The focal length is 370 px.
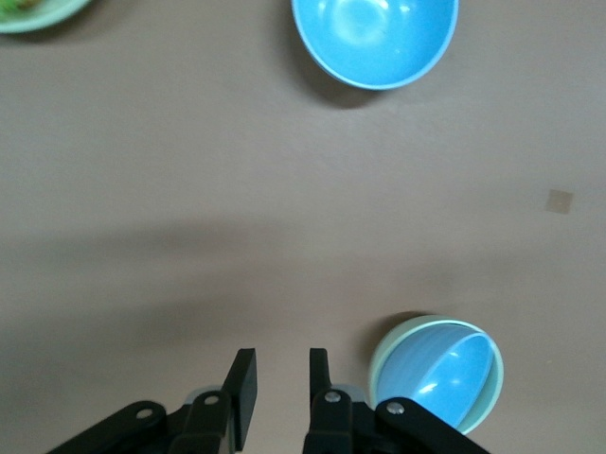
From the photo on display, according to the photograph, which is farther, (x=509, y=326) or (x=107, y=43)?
(x=509, y=326)

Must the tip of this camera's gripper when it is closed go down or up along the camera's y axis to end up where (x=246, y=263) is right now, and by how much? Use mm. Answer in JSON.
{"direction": "up", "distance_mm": 31}

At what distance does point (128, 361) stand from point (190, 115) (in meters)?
0.244

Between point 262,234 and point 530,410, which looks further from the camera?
point 530,410

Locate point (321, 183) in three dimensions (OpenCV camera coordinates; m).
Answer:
(0.015, -0.045, 0.353)

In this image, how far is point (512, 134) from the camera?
371mm

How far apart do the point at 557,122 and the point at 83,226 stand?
475mm

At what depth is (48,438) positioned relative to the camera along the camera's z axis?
358mm

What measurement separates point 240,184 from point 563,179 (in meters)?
0.340

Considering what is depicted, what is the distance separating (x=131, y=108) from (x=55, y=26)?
0.270ft

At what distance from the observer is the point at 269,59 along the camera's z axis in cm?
32.4

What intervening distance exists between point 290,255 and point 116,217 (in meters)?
0.163

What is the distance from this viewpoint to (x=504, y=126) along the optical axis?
36.8 cm

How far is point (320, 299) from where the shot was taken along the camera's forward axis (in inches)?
14.73

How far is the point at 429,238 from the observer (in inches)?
14.93

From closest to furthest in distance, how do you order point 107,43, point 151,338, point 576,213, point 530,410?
point 107,43
point 151,338
point 576,213
point 530,410

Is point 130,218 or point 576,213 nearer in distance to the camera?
point 130,218

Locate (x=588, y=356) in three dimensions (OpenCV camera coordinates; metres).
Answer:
(0.339, 0.150, 0.436)

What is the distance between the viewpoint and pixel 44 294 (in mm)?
335

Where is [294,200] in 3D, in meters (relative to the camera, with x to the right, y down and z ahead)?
(-0.011, -0.030, 0.352)

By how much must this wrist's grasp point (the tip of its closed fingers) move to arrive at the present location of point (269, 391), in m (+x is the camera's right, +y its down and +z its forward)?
(-0.028, 0.106, 0.219)

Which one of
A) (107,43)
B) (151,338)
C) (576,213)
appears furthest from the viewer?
(576,213)

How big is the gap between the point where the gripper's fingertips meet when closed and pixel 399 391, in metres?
0.193

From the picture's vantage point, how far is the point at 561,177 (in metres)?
0.388

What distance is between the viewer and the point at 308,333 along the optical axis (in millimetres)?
379

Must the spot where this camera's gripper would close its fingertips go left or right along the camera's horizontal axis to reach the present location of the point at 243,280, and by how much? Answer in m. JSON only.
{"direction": "left", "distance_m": 0.050}

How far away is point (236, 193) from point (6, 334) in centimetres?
24.9
